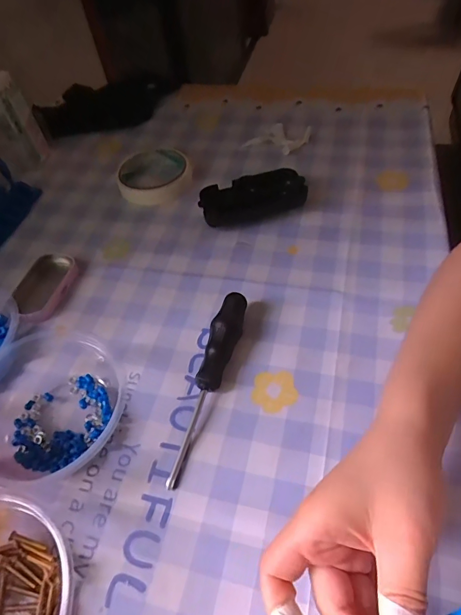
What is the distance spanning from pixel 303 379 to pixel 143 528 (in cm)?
15.4

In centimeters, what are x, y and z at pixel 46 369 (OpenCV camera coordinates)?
(-15.8, 5.3, 34.9)

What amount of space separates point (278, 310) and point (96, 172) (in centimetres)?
31.9

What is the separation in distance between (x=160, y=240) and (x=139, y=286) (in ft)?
0.210

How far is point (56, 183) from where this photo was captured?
1.698 feet

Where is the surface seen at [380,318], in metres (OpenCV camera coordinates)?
(0.128, 0.009, 0.346)

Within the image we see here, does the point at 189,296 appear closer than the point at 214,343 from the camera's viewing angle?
No

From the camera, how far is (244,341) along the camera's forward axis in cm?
34.1

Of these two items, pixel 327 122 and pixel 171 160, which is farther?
pixel 327 122

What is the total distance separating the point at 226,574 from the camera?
248mm

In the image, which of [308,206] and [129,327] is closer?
[129,327]

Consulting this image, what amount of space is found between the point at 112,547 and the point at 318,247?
0.306 m

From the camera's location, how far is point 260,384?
1.050 feet

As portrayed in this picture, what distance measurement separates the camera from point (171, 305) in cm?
37.9

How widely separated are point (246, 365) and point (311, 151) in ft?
0.986

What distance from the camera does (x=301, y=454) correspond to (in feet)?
0.934

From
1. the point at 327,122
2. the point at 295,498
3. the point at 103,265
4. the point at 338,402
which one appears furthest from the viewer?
the point at 327,122

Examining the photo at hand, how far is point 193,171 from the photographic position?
49.3 centimetres

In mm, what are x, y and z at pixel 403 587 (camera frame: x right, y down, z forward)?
(75, 122, 176)

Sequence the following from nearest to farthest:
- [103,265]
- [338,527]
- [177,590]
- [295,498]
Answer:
[338,527] → [177,590] → [295,498] → [103,265]

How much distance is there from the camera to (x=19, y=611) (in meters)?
0.238

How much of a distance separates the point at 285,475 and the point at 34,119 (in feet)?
1.734

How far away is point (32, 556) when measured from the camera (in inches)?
10.03
